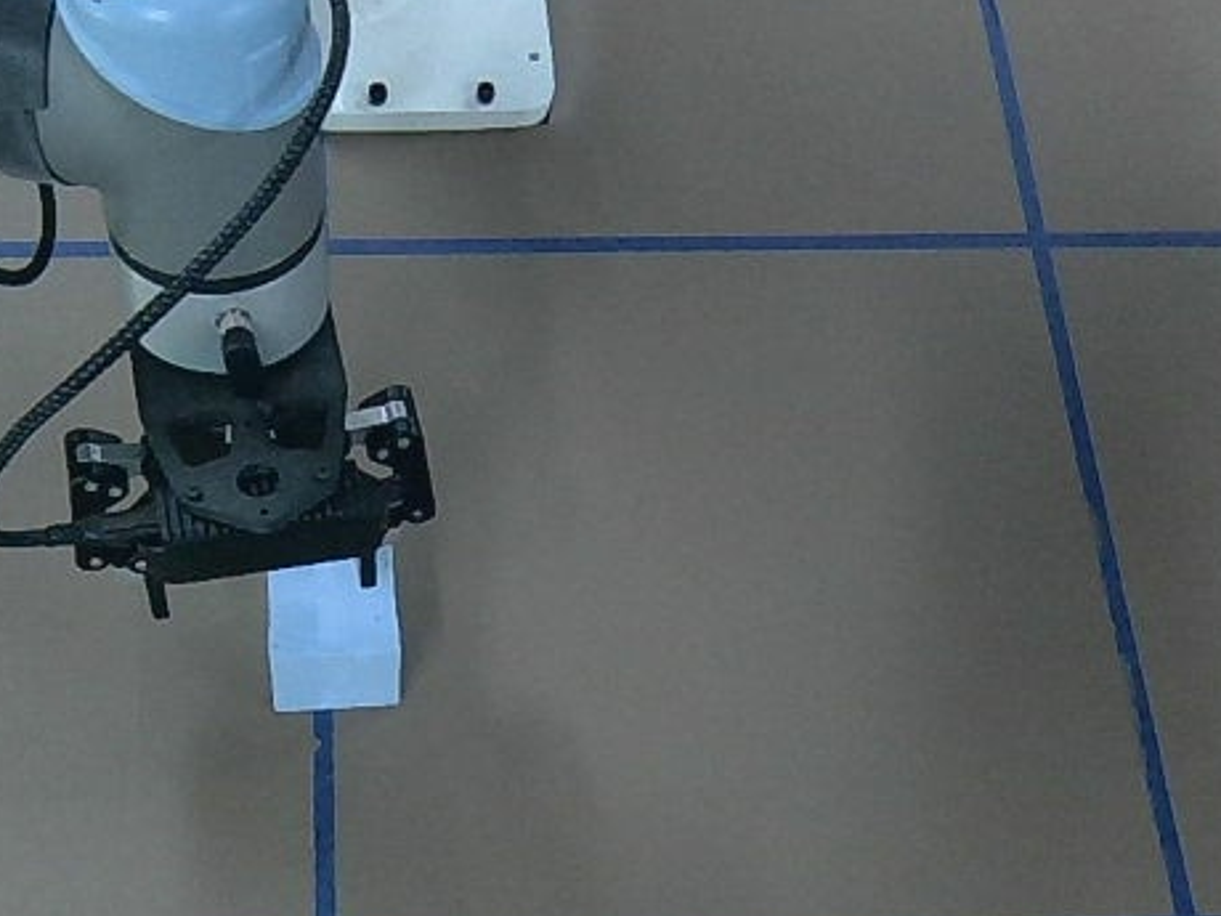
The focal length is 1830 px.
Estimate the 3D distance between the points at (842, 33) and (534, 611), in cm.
42.9
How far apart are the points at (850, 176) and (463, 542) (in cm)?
32.8
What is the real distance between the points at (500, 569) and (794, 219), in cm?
28.0
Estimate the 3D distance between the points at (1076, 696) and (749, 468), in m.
0.202
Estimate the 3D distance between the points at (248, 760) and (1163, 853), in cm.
44.0
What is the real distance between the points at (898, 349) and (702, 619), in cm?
20.3
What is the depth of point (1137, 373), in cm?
99.0
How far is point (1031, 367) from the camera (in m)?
0.983
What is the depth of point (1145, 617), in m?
0.926
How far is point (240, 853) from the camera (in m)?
0.852
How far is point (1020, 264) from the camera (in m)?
1.015
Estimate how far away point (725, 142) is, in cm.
104.4
